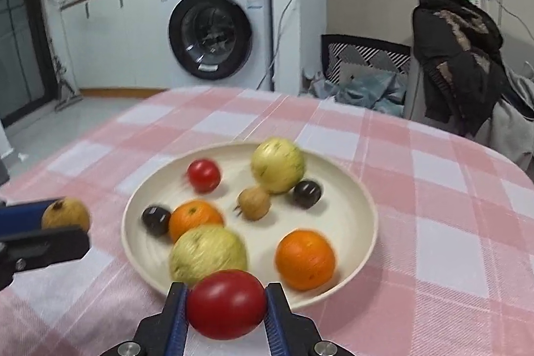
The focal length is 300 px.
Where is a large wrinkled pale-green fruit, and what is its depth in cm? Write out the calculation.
Position in the image: (277, 165)
Opposite edges: (258, 145), (296, 183)
Span in the image = sqrt((296 - 258)**2 + (183 - 145)**2) = 54 px
Physical span ~ 4.5 cm
Distance from the camera = focal length * physical span / span in the image = 300 * 4.5 / 54 = 25.0 cm
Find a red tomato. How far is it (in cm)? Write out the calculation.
Position in the image: (226, 304)
Opposite edges: (186, 305), (266, 305)
Span in the image = 266 - 186 = 80 px
Physical span ~ 3.0 cm
Distance from the camera = focal length * physical span / span in the image = 300 * 3.0 / 80 = 11.2 cm
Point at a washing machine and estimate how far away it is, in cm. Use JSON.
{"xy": [215, 7], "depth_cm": 114.0}
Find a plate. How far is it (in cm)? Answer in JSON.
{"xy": [345, 211], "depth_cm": 23.9}
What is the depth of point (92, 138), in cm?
41.3
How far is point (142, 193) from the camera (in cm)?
25.3
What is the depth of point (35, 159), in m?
1.43
